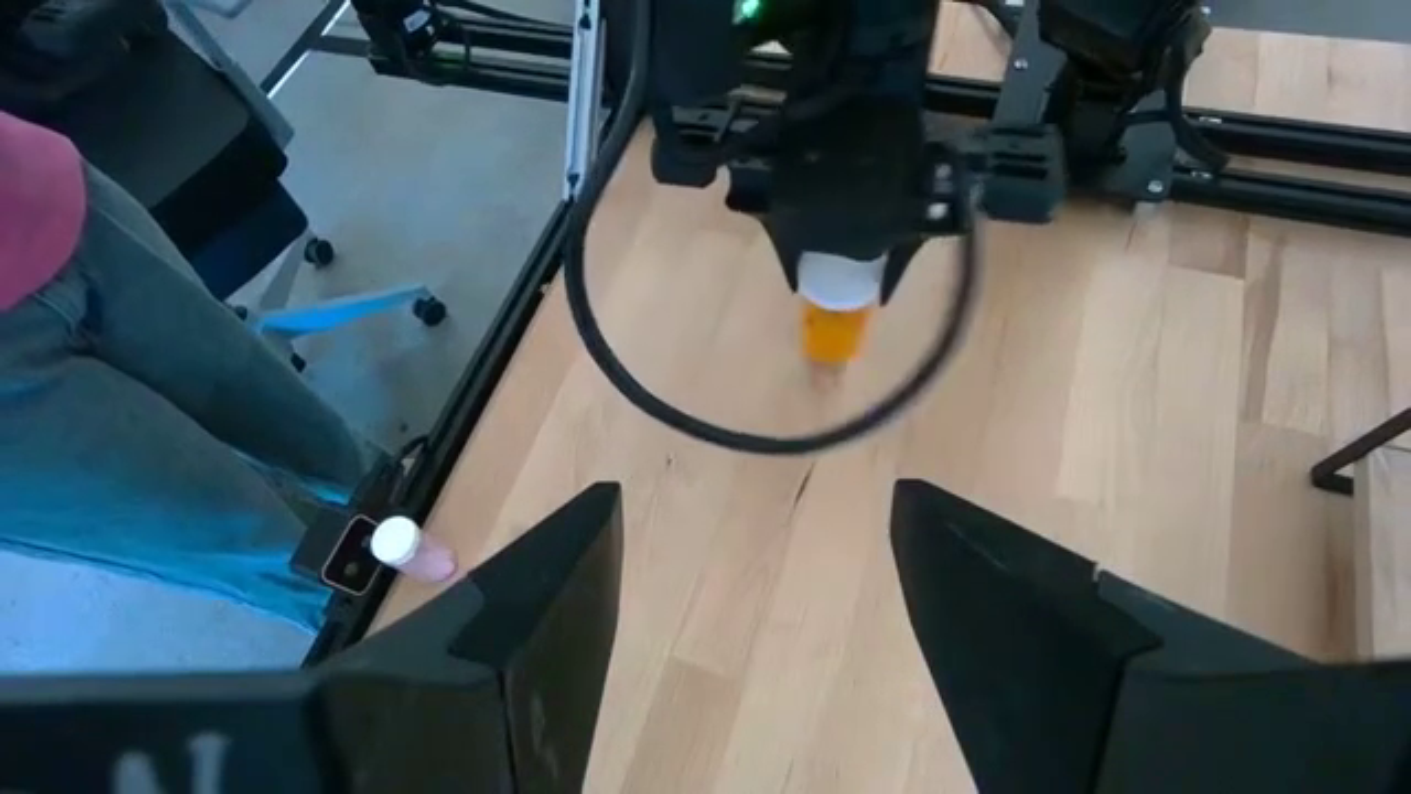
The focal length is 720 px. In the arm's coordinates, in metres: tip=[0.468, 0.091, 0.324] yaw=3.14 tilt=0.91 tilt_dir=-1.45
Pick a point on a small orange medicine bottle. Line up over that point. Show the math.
Small orange medicine bottle: pixel (838, 327)
Spot straight below the gripper: (816, 726)
Gap right in the picture ≈ 0.032 m
Gap up in the picture ≈ 0.221 m
Picture right, in the arm's axes = (cos(yaw), sin(yaw)) = (cos(3.14), sin(3.14)) = (-1.000, 0.002)
Picture up, in the arm's axes = (-sin(yaw), cos(yaw)) = (-0.002, -1.000)
Move = gap right * picture right + gap up * picture up = 0.032 * (-1.000, 0.002) + 0.221 * (-0.002, -1.000) = (-0.032, -0.221) m
New position = tip + move = (0.468, 0.091) + (-0.032, -0.221) = (0.436, -0.130) m
Length of the move = sqrt((-0.032)^2 + (-0.221)^2) = 0.223 m
Lined up already (within 0.02 m)? 0.223 >= 0.02, so no
